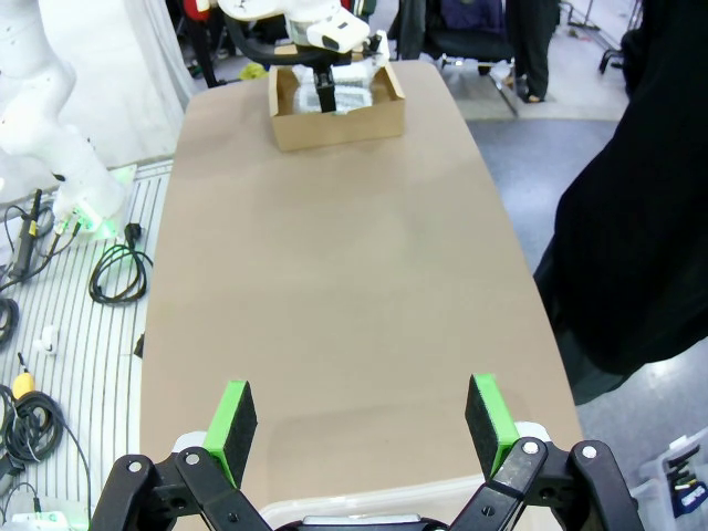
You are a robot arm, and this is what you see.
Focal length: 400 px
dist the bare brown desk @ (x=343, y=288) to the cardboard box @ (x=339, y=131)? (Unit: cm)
31.3 centimeters
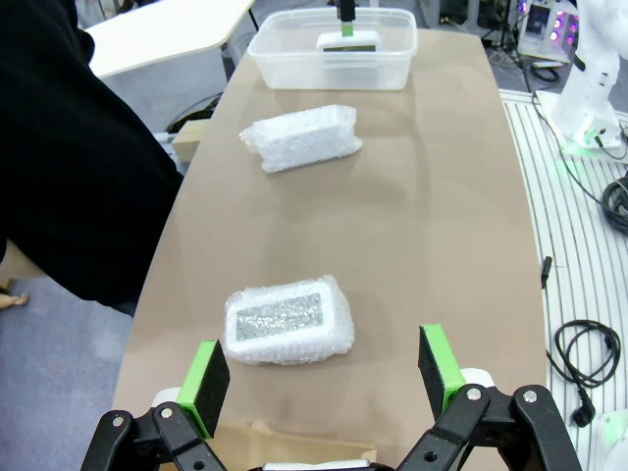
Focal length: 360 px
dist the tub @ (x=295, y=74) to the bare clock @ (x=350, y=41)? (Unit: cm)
13.7 centimeters
